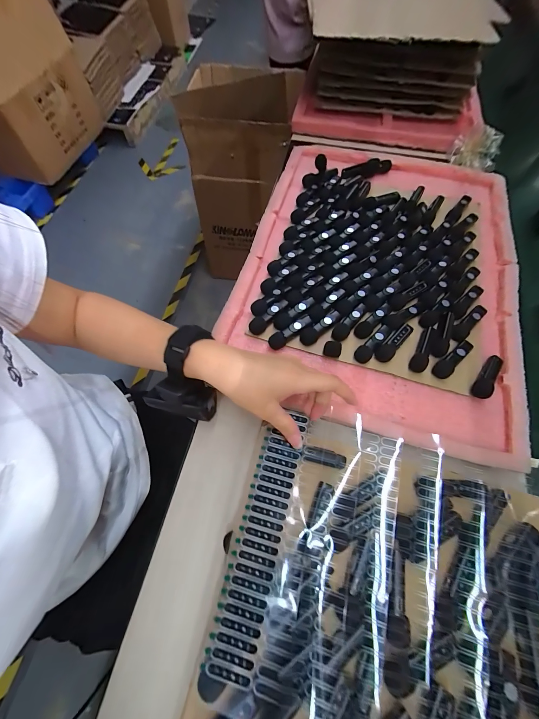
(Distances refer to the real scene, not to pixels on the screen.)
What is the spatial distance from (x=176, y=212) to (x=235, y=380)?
1.722 m

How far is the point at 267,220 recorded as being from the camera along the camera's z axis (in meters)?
0.435

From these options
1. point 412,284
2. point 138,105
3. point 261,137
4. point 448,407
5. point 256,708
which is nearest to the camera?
point 256,708

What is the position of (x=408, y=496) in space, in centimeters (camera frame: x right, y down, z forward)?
(14.6, 14.3, 28.5)

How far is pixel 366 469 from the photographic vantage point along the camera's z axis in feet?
0.855

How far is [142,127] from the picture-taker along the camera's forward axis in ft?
6.165

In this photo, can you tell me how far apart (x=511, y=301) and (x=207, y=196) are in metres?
0.964

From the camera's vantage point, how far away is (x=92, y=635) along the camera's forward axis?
34.7cm

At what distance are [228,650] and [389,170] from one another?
2.233ft

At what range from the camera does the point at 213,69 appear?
965mm

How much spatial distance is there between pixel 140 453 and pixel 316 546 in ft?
0.877

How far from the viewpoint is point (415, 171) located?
498mm

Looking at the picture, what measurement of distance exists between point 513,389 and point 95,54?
276.5cm

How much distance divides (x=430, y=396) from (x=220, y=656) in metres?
0.314

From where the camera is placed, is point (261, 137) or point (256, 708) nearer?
point (256, 708)

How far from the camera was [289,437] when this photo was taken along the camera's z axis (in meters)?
0.252

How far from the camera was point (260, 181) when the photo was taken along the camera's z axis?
901 millimetres

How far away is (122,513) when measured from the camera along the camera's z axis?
344 millimetres

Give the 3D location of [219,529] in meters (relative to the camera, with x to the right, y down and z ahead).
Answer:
(-0.050, 0.169, 0.271)

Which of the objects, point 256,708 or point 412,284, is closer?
point 256,708

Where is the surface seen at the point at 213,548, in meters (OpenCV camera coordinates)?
(-0.054, 0.183, 0.264)

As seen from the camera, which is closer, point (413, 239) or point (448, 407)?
point (448, 407)

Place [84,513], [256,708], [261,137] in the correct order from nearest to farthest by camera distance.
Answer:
[256,708]
[84,513]
[261,137]
